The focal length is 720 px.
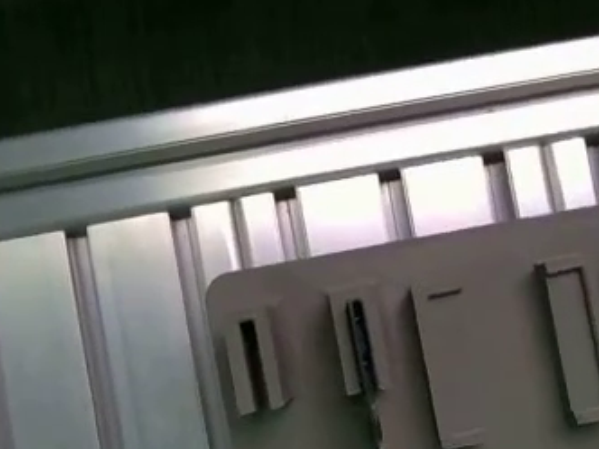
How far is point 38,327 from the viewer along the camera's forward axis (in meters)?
0.268

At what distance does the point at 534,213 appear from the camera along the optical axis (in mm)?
264

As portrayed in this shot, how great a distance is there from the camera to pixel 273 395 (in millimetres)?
230

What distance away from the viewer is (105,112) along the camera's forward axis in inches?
44.48

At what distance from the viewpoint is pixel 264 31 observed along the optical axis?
1.140m

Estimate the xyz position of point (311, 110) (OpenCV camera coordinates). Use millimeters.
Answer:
(5, -42, 274)

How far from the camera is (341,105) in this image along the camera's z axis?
273 millimetres

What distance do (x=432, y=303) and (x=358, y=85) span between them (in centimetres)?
8.7

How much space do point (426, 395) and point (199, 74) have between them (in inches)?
37.29

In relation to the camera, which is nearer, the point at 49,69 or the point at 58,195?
the point at 58,195

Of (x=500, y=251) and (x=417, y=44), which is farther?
(x=417, y=44)

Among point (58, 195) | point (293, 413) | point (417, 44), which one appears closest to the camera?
point (293, 413)

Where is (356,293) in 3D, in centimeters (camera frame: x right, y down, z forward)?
(1.9, 2.3, 23.5)

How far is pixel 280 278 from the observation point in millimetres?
260

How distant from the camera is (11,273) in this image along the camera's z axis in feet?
0.891

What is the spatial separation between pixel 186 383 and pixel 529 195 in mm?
145

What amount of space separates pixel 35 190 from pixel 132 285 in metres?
0.053

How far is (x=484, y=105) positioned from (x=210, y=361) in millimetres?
143

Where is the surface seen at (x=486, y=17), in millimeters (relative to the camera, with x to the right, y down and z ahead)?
(291, -320, 1130)

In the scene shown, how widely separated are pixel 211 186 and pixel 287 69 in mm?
882

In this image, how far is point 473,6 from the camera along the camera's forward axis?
113.4 cm

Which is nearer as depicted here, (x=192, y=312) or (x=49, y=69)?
(x=192, y=312)

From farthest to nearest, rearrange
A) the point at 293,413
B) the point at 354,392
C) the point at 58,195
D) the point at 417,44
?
the point at 417,44 → the point at 58,195 → the point at 293,413 → the point at 354,392
